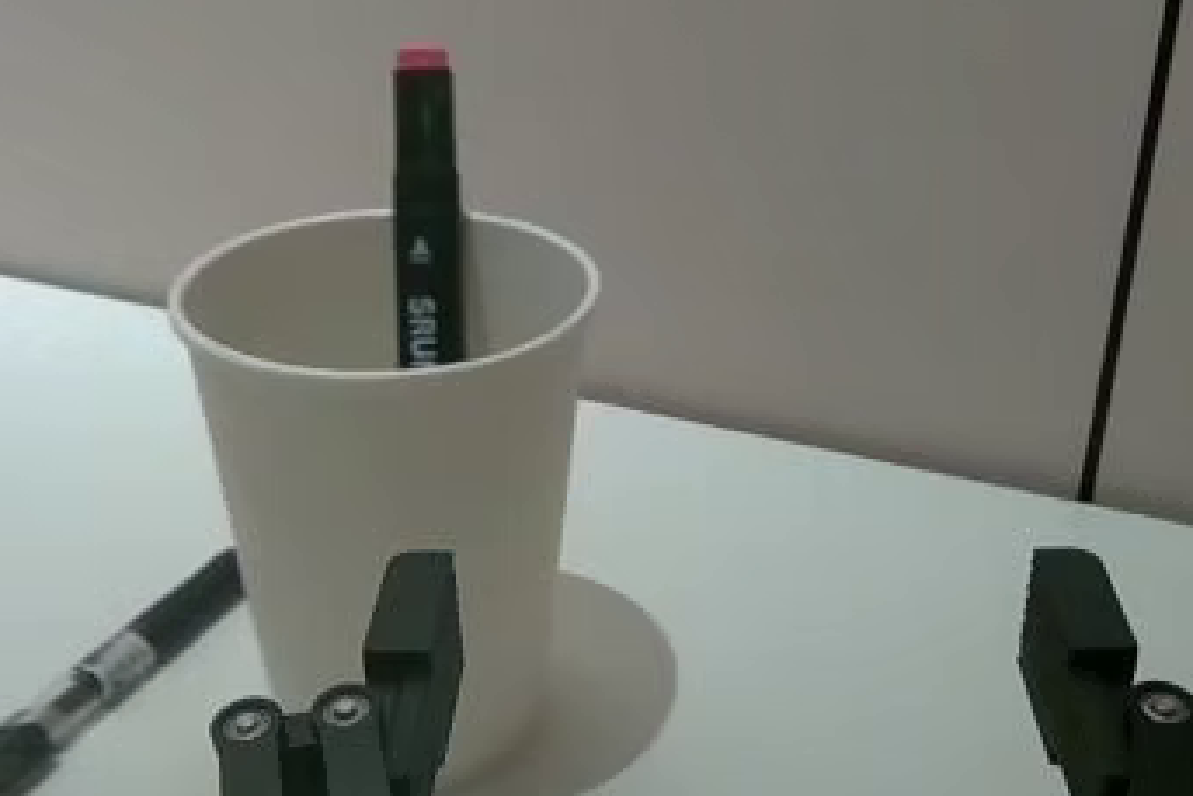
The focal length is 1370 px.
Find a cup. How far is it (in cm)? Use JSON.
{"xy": [359, 460], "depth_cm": 25.6}
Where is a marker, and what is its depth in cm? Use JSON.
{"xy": [429, 217], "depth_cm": 30.7}
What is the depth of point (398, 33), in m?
0.46
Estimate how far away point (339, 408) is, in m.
0.25
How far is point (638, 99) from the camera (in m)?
0.43
